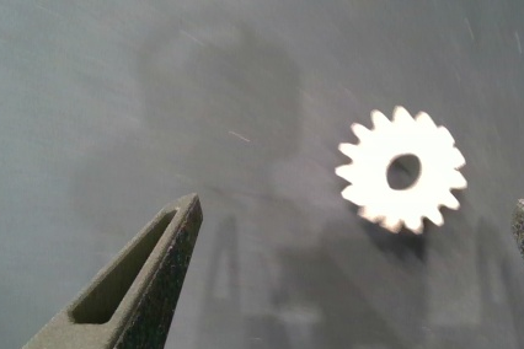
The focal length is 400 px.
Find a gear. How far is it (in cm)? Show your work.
Position in the image: (410, 135)
Edges: (355, 135), (450, 208)
Apparent size = sqrt((450 - 355)^2 + (208 - 135)^2) = 120 px
Physical size ≈ 4.2 cm
Depth = focal length * physical size / apparent size = 400 * 4.2 / 120 = 14.0 cm
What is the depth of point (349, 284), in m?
0.161
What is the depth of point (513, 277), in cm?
16.1
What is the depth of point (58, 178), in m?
0.162
